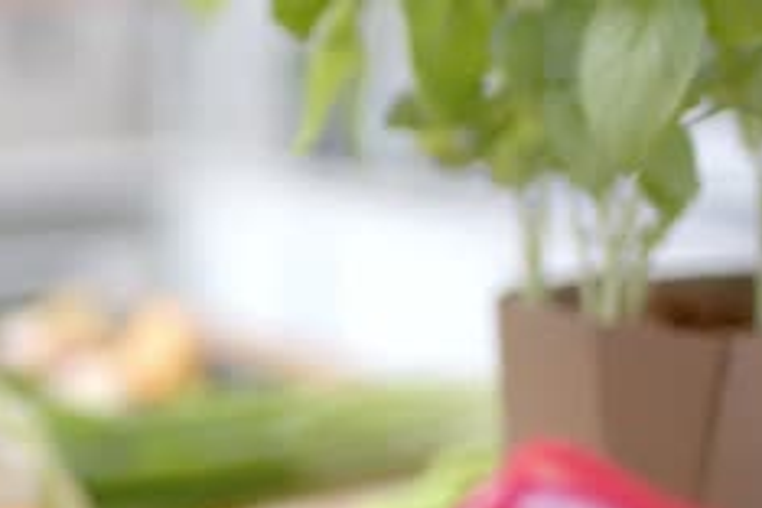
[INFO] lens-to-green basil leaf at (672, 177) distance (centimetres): 81.4
